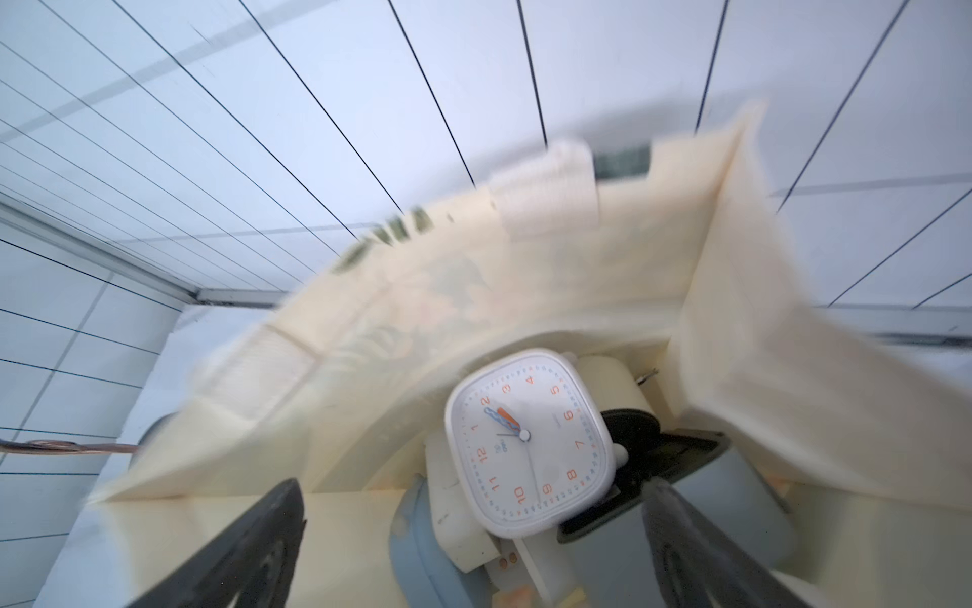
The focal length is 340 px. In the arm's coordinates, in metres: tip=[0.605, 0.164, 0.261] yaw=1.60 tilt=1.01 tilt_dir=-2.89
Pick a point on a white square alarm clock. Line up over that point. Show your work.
White square alarm clock: pixel (531, 442)
Spot straight below the gripper: (536, 501)
Error right in the picture ≈ -0.001 m
Error up in the picture ≈ 0.026 m
Picture right, in the arm's axes = (cos(yaw), sin(yaw)) = (cos(1.60), sin(1.60)) = (-0.029, 1.000)
Picture up, in the arm's axes = (-sin(yaw), cos(yaw)) = (-1.000, -0.029)
Move = error right × picture right + error up × picture up = -0.001 × (-0.029, 1.000) + 0.026 × (-1.000, -0.029) = (-0.026, -0.002) m
Target = tip + move = (0.605, 0.164) + (-0.026, -0.002) = (0.579, 0.162) m
Length of the move = √((-0.026)² + (-0.002)²) = 0.026 m
Lined up to begin with (within 0.02 m)? 0.026 ≥ 0.02, so no
